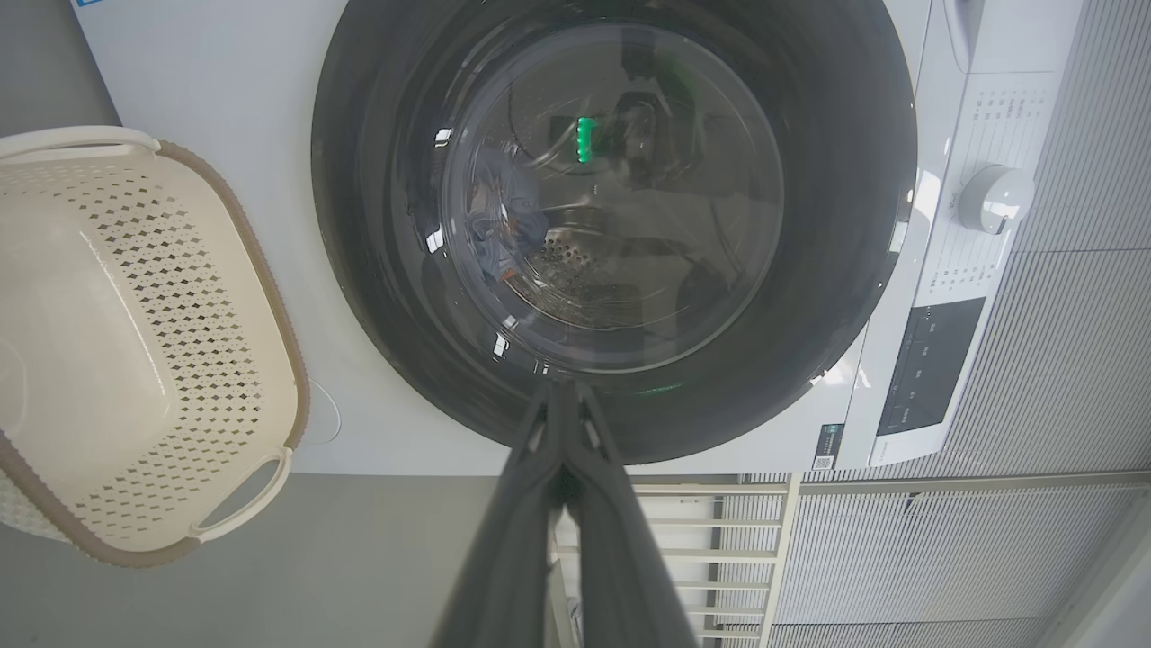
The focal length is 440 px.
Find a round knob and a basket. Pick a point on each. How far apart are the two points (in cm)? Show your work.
Round knob: at (996, 196), depth ≈ 35.0 cm
Basket: at (154, 383), depth ≈ 41.3 cm
Offset in the image plane ≈ 78.4 cm
Depth offset = 41.3 - 35.0 = 6.3 cm
Total distance = sqrt(offset in the image plane^2 + depth offset^2) = sqrt(78.4^2 + 6.3^2) = 78.7 cm
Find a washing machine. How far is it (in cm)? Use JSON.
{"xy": [661, 201], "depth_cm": 37.4}
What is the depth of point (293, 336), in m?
0.429
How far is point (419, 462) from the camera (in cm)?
50.7
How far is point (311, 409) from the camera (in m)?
0.488
